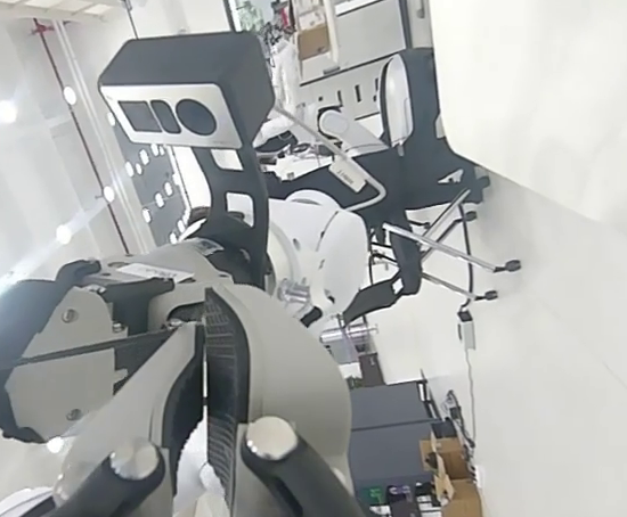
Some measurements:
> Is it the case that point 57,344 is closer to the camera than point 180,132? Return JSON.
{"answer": true}
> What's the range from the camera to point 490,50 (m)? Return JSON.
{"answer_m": 0.47}
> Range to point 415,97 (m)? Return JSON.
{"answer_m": 2.87}
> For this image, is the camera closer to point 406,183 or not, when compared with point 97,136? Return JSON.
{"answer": true}
